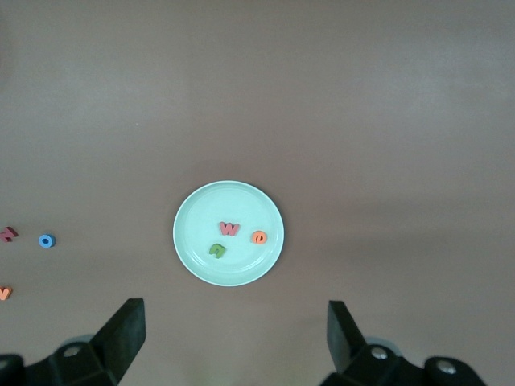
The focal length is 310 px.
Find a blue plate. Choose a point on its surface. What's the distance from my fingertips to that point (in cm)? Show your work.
Where the fingertips would meet: at (238, 307), depth ≈ 16.4 cm
Blue plate: at (228, 260), depth ≈ 58.9 cm
Forward = object depth - fingertip depth = 58.9 - 16.4 = 42.5 cm
Right of the fingertips ≈ -4.8 cm
Down from the fingertips ≈ 6.6 cm
Distance = √(forward² + right² + down²) = √(42.5² + (-4.8)² + 6.6²) = 43.3 cm
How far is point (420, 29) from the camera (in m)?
0.52
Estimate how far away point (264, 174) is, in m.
0.56
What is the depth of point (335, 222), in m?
0.58
